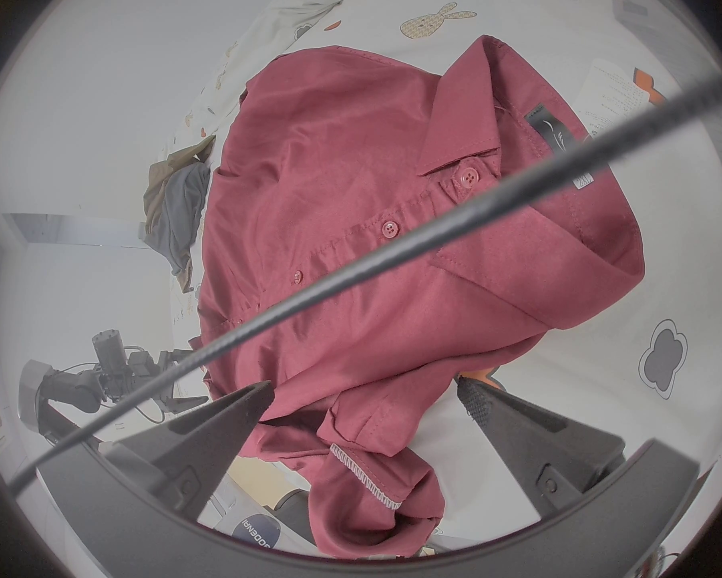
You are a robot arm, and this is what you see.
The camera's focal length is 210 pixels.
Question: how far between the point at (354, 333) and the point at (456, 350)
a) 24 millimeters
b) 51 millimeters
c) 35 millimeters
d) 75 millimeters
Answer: d)

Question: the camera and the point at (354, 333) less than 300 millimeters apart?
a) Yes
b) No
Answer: a)

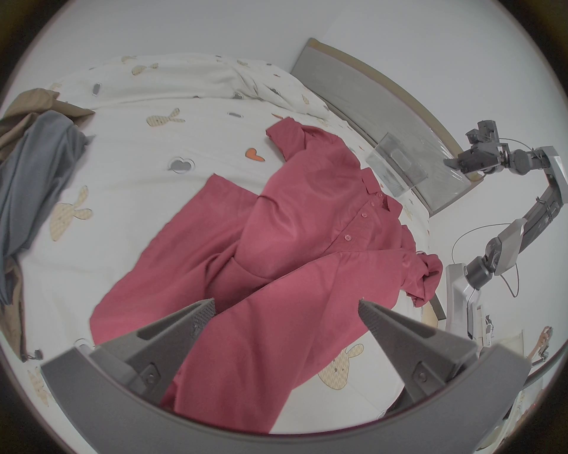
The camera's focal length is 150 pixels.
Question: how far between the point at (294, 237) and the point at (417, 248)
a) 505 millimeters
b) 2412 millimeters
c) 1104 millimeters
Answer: a)

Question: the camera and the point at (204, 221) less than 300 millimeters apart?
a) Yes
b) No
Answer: a)

